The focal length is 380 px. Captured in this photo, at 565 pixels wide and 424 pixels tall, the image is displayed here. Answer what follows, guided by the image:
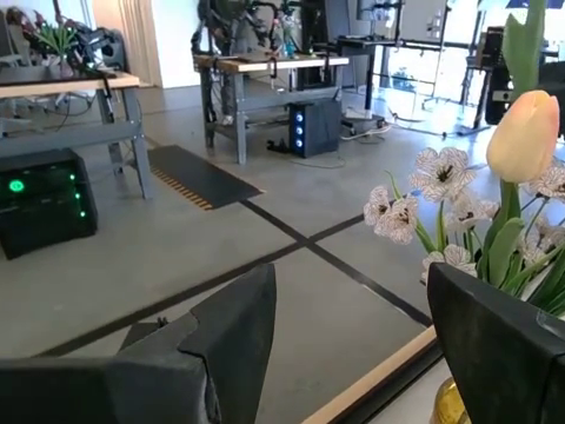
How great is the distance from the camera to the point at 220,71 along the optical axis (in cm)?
319.0

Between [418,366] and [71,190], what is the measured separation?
2341mm

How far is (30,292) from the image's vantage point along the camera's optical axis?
195.7cm

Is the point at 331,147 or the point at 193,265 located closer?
the point at 193,265

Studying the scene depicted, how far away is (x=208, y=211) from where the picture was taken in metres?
2.624

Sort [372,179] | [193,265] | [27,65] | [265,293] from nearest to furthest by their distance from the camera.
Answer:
[265,293], [193,265], [27,65], [372,179]

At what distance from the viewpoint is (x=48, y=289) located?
77.55 inches

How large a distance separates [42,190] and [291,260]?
1445 mm

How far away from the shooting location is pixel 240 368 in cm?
7.5

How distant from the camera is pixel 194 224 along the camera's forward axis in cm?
247.0

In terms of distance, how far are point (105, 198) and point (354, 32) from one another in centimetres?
268.7

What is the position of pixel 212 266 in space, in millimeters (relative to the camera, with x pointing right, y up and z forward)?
(-370, -294, 2078)

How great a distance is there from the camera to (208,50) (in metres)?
3.356

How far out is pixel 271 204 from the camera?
106.10 inches

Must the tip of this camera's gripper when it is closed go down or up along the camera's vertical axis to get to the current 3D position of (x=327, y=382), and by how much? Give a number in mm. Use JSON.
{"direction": "down", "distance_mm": 624}

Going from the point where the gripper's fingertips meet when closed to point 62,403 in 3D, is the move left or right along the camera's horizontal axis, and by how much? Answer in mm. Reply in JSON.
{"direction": "left", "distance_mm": 41}

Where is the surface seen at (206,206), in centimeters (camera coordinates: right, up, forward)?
(-51.5, 3.5, 267.4)

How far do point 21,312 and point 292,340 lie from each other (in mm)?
1253

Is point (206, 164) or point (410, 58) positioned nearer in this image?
point (206, 164)

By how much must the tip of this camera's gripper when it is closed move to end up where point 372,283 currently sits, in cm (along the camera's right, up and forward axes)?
(44.4, -34.7, 181.6)

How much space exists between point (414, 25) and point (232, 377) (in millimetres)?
5310

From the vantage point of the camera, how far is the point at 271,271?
102mm

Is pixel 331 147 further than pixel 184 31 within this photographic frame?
No

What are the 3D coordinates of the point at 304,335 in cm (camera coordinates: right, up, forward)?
(9.6, -52.9, 163.0)

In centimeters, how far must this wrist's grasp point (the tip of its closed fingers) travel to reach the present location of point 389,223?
16.9

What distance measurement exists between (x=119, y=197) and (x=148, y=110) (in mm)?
2300

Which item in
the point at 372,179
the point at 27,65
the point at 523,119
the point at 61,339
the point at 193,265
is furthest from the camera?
the point at 372,179
